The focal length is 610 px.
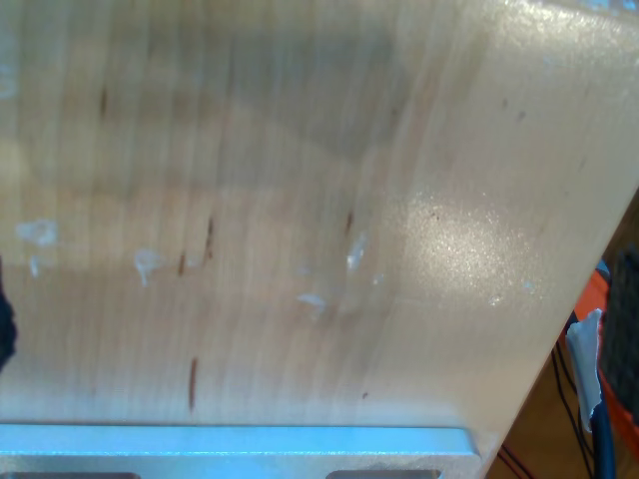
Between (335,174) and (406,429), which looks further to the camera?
(406,429)

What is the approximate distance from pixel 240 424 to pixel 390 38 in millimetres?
97

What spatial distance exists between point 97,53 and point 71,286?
0.047m

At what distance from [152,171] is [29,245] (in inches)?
1.10

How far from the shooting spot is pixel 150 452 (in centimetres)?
14.1

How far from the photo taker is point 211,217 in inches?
4.59

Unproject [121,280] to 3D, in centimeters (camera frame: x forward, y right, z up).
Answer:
(12.1, -4.1, -0.9)

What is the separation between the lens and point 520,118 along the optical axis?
0.378 feet

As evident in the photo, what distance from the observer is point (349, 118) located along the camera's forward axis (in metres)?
0.110

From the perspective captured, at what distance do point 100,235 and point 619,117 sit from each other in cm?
10.2

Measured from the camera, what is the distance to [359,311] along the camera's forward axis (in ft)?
0.444

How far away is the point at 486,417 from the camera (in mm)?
162

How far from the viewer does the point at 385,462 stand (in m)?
0.155

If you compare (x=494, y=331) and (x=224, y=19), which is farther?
(x=494, y=331)

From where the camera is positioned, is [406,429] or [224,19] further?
[406,429]

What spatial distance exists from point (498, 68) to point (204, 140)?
0.177 feet

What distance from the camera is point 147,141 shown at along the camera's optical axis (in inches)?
4.19

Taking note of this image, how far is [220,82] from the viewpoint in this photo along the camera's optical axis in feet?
0.337

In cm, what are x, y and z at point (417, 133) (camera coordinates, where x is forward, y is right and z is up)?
(11.3, 1.7, 1.9)

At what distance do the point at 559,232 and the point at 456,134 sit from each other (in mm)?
36

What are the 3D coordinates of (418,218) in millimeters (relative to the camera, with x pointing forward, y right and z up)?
(124, 19, 4)
